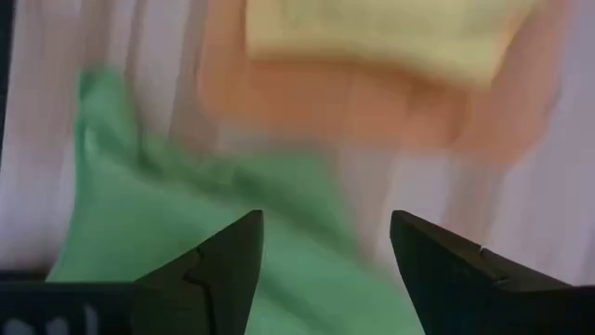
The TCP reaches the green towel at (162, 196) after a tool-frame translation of 113 mm to the left, 43 mm down and 107 mm forward.
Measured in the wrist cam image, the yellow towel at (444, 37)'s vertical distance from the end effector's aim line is 66 mm up.
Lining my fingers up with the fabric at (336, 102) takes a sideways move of 17 mm to the right.
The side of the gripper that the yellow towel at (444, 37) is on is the right.
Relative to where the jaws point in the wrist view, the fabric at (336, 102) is 22 mm up.
